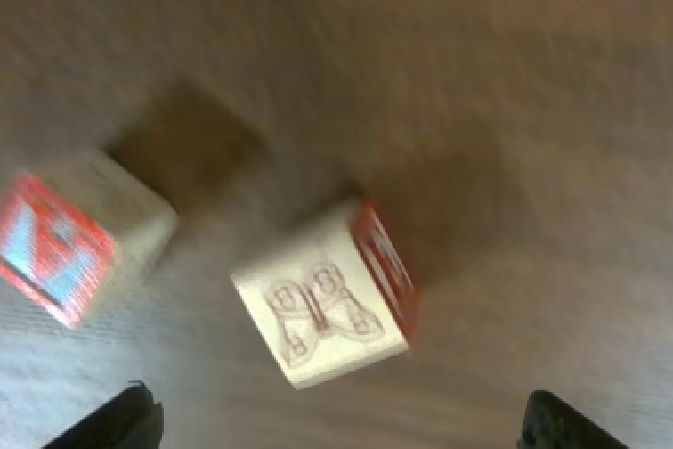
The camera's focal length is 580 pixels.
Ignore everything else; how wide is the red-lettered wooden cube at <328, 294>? 37 millimetres
